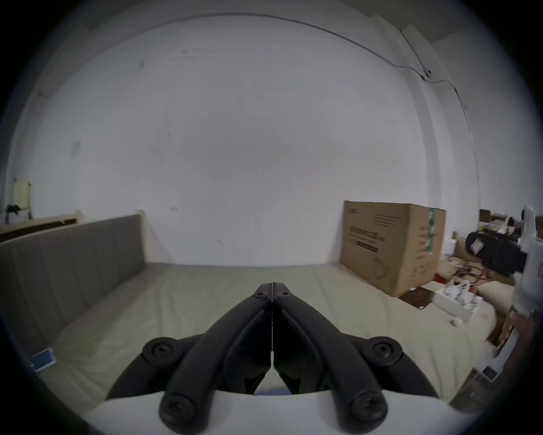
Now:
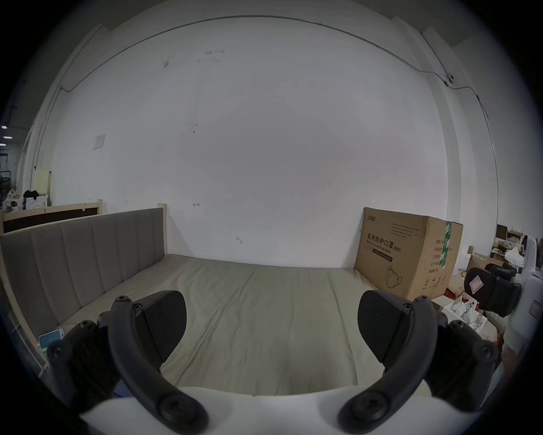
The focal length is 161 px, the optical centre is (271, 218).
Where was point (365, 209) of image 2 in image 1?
[345, 202]
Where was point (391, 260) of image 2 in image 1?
[377, 251]
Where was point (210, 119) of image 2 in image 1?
[185, 120]
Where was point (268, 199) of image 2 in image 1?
[246, 198]
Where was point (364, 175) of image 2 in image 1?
[343, 169]
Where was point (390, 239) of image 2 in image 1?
[373, 230]
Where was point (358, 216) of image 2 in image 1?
[339, 211]
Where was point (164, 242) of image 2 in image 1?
[143, 250]
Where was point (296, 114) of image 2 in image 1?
[272, 112]
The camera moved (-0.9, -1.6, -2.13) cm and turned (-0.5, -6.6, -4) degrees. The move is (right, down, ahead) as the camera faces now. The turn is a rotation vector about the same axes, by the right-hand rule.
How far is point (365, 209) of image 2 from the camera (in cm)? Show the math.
Same point in image 1: (345, 202)
Lens distortion: too large to triangulate
Estimated depth ≈ 113.0 cm
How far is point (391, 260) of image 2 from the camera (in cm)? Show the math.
Same point in image 1: (377, 251)
Lens distortion: too large to triangulate
Estimated depth ≈ 76.1 cm
